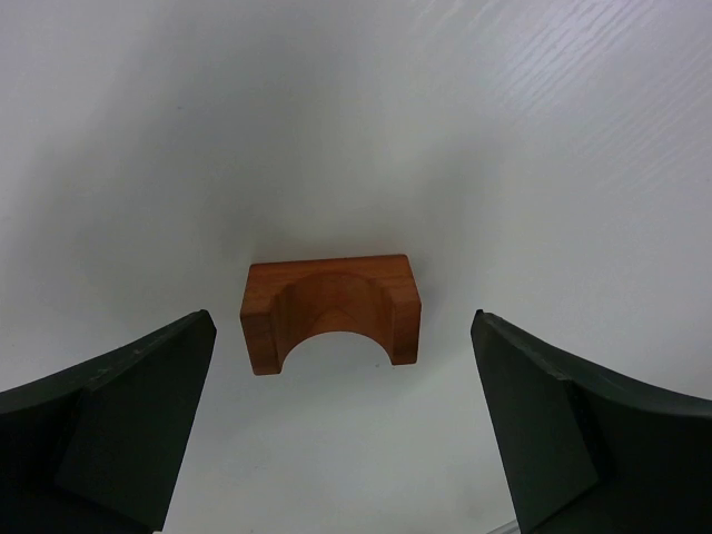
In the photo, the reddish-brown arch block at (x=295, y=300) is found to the left of the gripper.
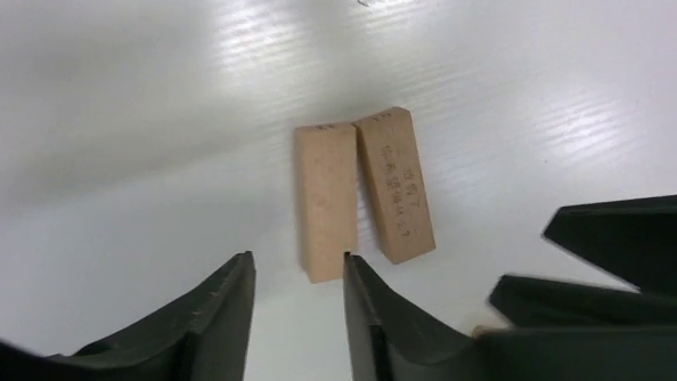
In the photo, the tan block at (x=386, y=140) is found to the right of the gripper.
